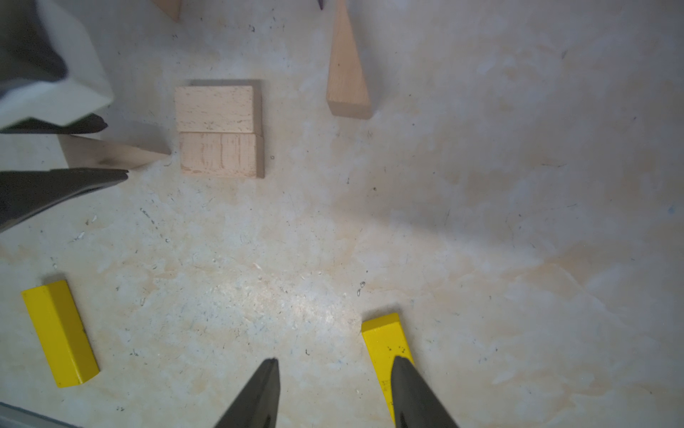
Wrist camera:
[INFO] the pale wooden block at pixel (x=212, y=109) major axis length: 0.061 m
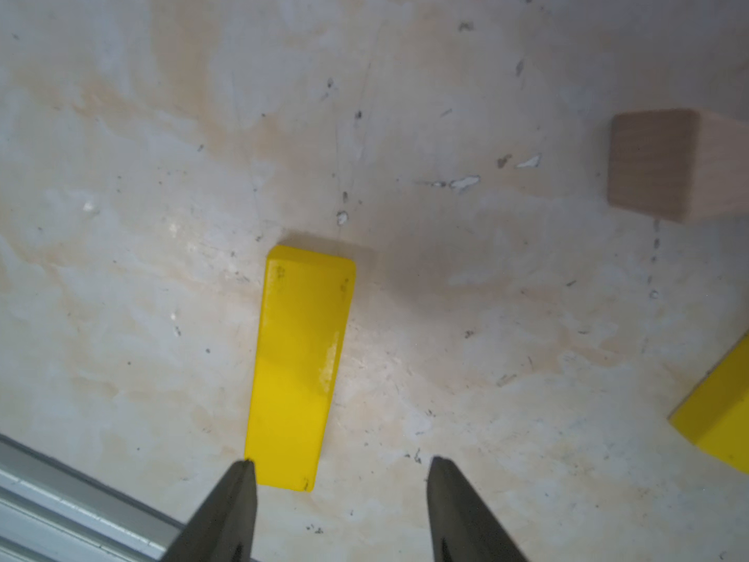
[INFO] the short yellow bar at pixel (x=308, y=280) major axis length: 0.088 m
